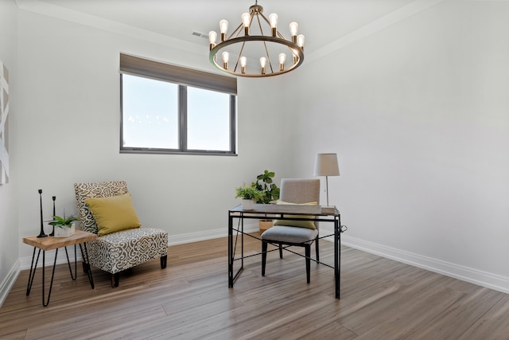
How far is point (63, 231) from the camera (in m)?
2.457
